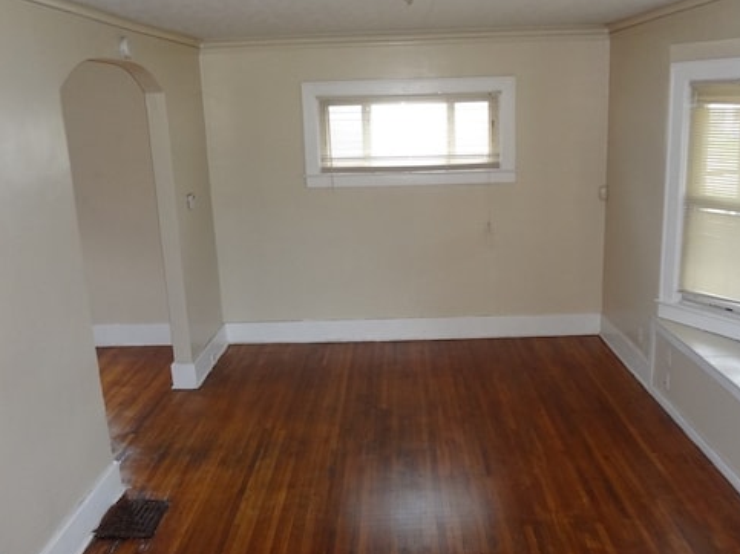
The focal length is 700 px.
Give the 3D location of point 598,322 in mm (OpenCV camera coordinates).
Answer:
(1873, 371, 5693)

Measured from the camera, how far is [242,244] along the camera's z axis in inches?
223

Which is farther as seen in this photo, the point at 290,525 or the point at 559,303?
the point at 559,303

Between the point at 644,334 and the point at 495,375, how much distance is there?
3.42 ft

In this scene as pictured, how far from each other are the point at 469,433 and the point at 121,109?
11.7 ft

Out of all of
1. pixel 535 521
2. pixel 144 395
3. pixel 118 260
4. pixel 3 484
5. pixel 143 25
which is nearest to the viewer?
pixel 3 484

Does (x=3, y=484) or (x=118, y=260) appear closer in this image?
(x=3, y=484)

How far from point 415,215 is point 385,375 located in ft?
4.36

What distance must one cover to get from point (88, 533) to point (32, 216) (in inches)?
57.3

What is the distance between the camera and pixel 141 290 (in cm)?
579

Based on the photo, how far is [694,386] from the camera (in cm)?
382

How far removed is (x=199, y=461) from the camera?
3904 millimetres

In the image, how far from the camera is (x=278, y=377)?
16.7 ft

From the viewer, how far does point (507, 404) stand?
4459 mm

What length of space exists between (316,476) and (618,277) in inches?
112

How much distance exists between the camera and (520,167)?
17.8 feet

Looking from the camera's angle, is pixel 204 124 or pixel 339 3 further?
pixel 204 124

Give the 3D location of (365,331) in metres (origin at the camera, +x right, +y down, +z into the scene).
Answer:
(-0.04, 0.45, 5.78)

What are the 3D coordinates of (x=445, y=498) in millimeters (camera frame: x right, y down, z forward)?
(370, 1087, 3409)

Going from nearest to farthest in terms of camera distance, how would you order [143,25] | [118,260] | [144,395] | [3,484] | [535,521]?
[3,484]
[535,521]
[143,25]
[144,395]
[118,260]

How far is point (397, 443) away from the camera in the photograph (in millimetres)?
4010

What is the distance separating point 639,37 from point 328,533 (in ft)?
11.9

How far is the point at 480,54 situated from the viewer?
5263 mm
